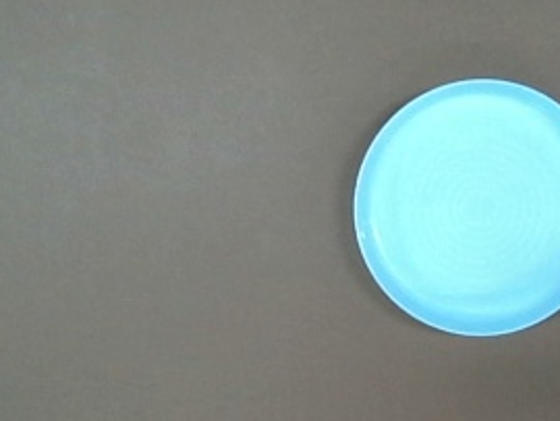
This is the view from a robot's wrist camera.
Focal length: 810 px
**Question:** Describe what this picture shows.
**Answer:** A light blue plate, partly cut off by the right edge, sits on a plain grey-brown surface.

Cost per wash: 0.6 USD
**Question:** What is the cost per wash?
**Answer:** 0.6 USD

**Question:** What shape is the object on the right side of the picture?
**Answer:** Round

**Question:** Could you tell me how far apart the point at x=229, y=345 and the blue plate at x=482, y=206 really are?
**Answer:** around 0.217m

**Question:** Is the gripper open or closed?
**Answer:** The gripper can't be seen in this photo, so there's no way to tell.

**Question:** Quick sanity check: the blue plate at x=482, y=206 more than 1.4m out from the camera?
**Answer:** no

